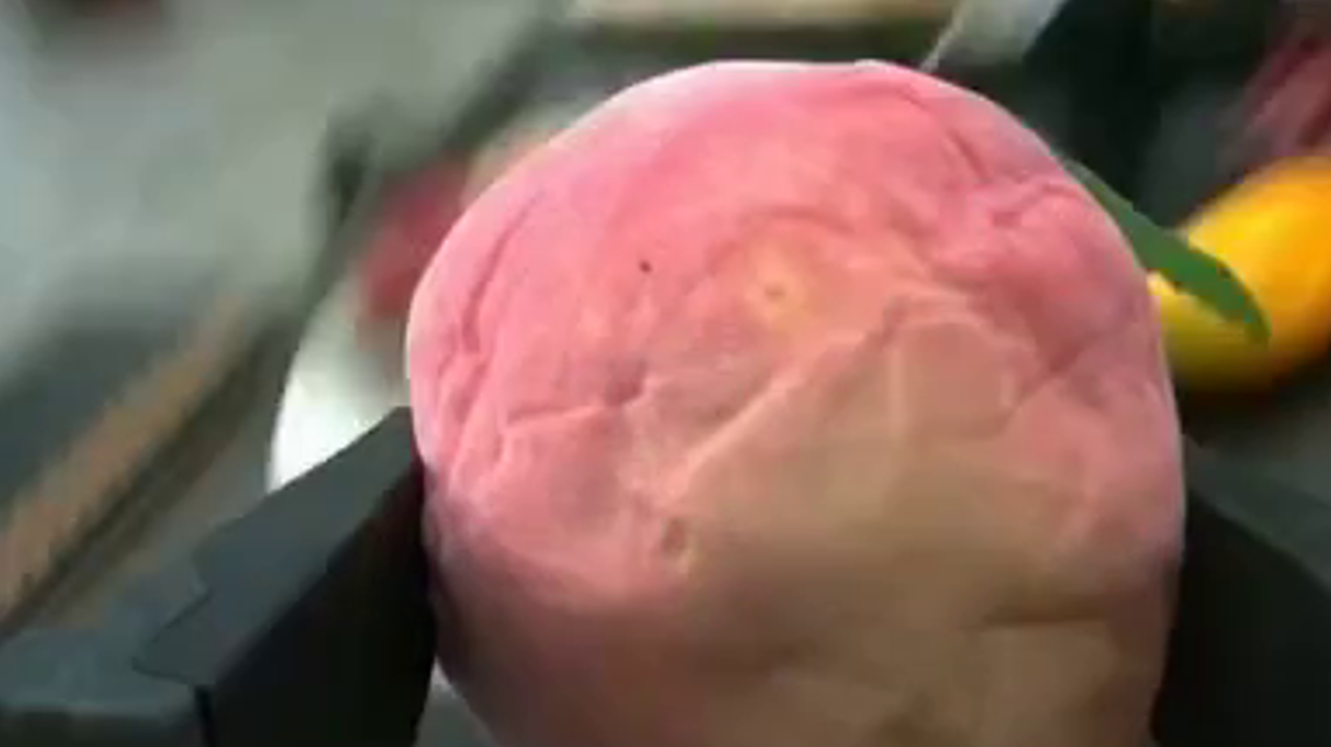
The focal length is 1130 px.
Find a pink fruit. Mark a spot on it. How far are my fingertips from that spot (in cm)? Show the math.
Where the fingertips would meet: pixel (774, 461), depth: about 11.0 cm
Pink fruit: pixel (794, 422), depth: about 7.9 cm
Ahead = object depth - fingertip depth = 7.9 - 11.0 = -3.1 cm
Right of the fingertips: about -0.1 cm
Down from the fingertips: about -0.8 cm
Straight-line distance = sqrt(ahead^2 + right^2 + down^2) = sqrt((-3.1)^2 + (-0.1)^2 + (-0.8)^2) = 3.2 cm
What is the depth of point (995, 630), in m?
0.080
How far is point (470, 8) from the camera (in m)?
3.149
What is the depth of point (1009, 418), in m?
0.082
